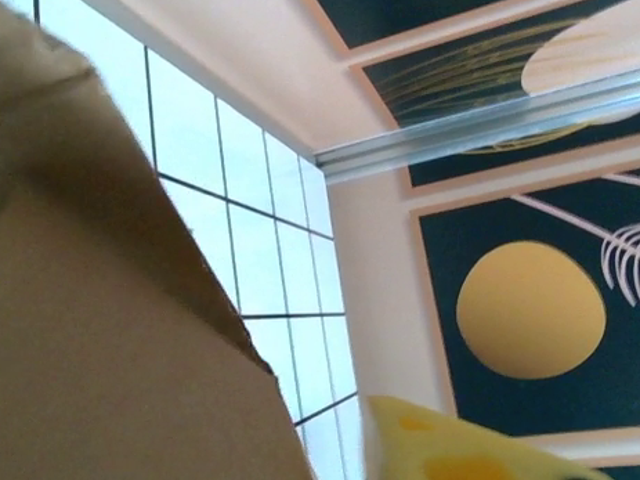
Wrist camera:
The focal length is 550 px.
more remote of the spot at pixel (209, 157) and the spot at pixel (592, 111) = spot at pixel (592, 111)
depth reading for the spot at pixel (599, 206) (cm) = 70.9
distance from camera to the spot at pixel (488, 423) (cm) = 72.1
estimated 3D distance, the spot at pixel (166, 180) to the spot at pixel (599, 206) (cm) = 57.1
